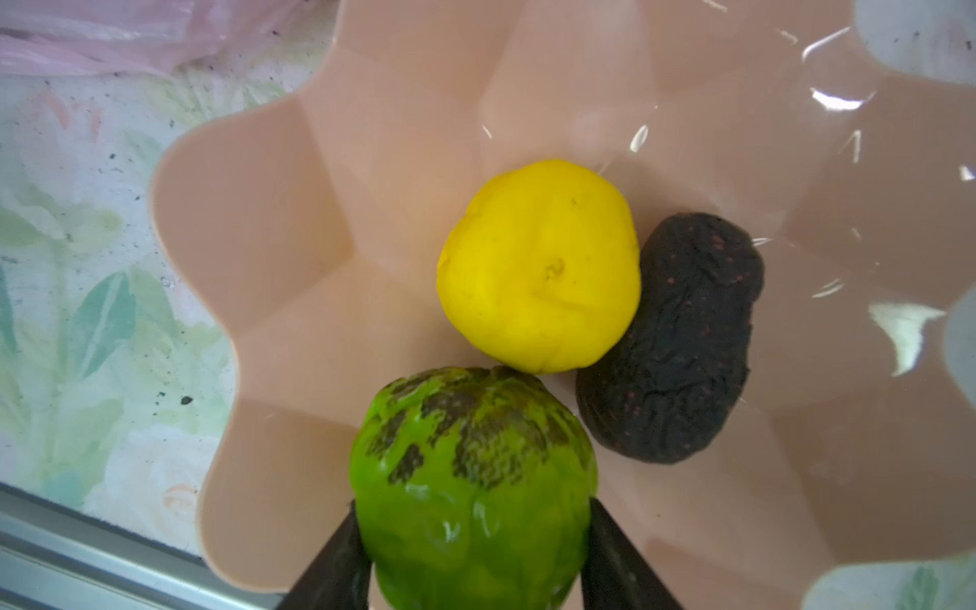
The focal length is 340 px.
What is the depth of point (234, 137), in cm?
9.3
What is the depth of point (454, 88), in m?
0.117
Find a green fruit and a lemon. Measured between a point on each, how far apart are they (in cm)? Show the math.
Green fruit: at (473, 468), depth ~ 7.1 cm
Lemon: at (540, 257), depth ~ 9.2 cm
Difference across the image ~ 4.8 cm
Depth difference = 9.2 - 7.1 = 2.1 cm
Straight-line distance = sqrt(difference across the image**2 + depth difference**2) = sqrt(4.8**2 + 2.1**2) = 5.2 cm
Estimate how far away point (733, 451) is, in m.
0.142
